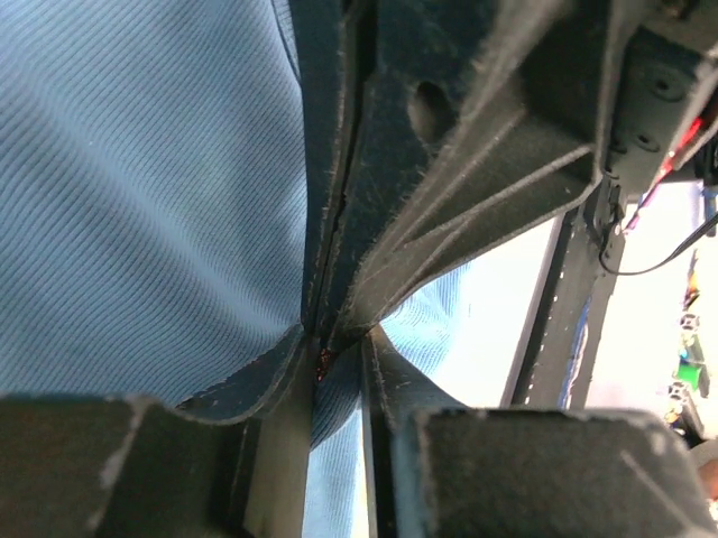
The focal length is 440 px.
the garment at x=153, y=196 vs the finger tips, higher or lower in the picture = higher
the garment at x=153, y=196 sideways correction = left: 54 mm
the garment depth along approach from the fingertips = 16 mm
